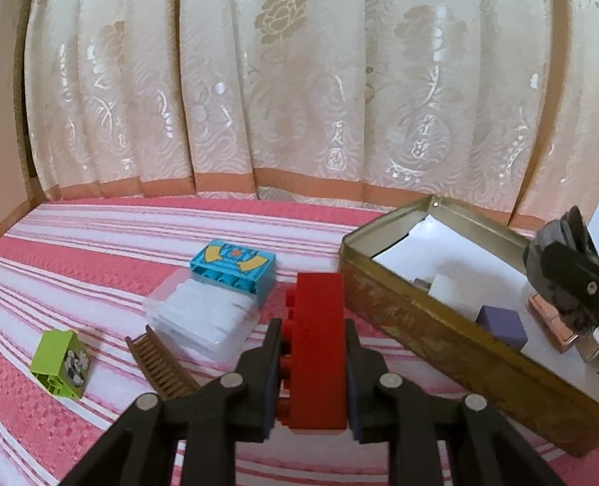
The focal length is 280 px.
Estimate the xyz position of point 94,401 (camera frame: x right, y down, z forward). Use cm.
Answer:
(-14.1, 10.4, 12.9)

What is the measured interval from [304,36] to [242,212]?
24.3 centimetres

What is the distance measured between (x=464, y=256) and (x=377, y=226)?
4.97 inches

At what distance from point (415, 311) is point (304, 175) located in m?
0.265

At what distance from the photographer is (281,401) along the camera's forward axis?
0.274 feet

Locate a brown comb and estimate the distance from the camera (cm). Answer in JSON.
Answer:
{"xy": [161, 363], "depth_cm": 15.3}

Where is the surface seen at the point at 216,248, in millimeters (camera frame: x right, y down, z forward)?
(-72, 4, 236)

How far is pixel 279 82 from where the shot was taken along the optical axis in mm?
323

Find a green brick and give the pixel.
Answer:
[59,363]

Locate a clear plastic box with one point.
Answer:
(202, 319)

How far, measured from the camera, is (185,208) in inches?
14.62

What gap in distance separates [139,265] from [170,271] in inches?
1.62

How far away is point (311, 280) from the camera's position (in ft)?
0.369

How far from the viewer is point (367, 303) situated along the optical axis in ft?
0.684

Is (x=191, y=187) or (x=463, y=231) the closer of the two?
(x=463, y=231)

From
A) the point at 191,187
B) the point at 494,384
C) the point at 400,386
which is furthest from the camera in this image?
the point at 191,187

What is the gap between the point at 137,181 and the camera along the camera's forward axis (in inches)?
15.48

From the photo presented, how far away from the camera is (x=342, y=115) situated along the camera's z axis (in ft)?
1.054

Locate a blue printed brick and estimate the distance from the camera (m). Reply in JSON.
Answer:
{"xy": [233, 270], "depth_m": 0.212}

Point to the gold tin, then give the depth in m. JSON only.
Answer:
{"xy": [457, 352], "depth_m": 0.155}

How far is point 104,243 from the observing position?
288 mm

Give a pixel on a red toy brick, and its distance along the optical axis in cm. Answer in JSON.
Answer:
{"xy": [316, 352], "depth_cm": 9.2}

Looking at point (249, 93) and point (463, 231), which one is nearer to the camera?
point (463, 231)
